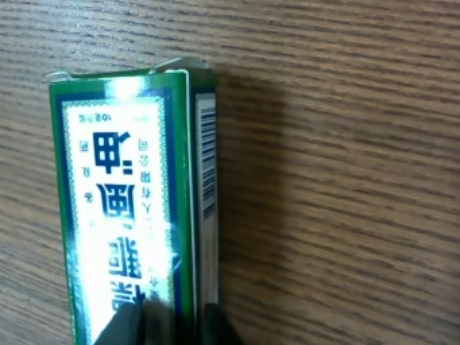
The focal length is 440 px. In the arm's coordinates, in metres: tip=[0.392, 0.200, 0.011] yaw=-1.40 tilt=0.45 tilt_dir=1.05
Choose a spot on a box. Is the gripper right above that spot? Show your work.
Box: at (135, 117)
Where the gripper would land: (170, 323)
Gap right in the image ≈ -0.006 m
Gap up in the image ≈ 0.045 m
Image right, in the arm's axes = (cos(yaw), sin(yaw)) = (cos(-1.40), sin(-1.40)) = (0.170, -0.985)
Image up, in the arm's axes = (-sin(yaw), cos(yaw)) = (0.985, 0.170)
Move = gap right × image right + gap up × image up = -0.006 × (0.170, -0.985) + 0.045 × (0.985, 0.170) = (0.043, 0.014) m
New position = tip + move = (0.392, 0.200) + (0.043, 0.014) = (0.435, 0.214) m
Length of the move = √(0.043² + 0.014²) = 0.045 m
Lined up (within 0.02 m)? 0.045 ≥ 0.02, so no
